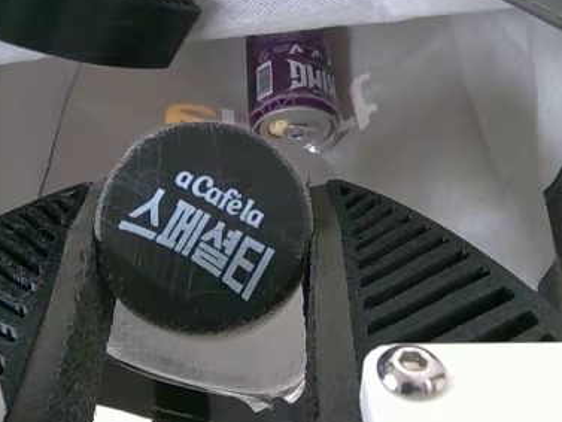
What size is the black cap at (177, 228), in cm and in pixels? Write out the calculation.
Physical size ≈ 3.7 cm
Edge pixels: (96, 228), (312, 228)
Size in the image = 312 − 96 = 216 px
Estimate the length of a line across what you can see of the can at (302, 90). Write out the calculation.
Physical size ≈ 5.4 cm
Edge pixels: (248, 94), (334, 89)
Size in the image = √((334 − 248)² + (94 − 89)²) = 86 px
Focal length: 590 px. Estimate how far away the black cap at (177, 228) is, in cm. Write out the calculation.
Distance from the camera = focal length × physical size ÷ size in the image = 590 × 3.7 ÷ 216 = 10.1 cm
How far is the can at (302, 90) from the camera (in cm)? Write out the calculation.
Distance from the camera = focal length × physical size ÷ size in the image = 590 × 5.4 ÷ 86 = 37.0 cm
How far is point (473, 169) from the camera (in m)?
0.28
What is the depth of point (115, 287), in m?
0.10
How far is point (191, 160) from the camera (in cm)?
10.2
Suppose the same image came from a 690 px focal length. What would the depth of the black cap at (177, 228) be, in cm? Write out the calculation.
Distance from the camera = focal length × physical size ÷ size in the image = 690 × 3.7 ÷ 216 = 11.8 cm
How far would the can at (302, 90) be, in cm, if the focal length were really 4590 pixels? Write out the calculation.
Distance from the camera = focal length × physical size ÷ size in the image = 4590 × 5.4 ÷ 86 = 288.2 cm
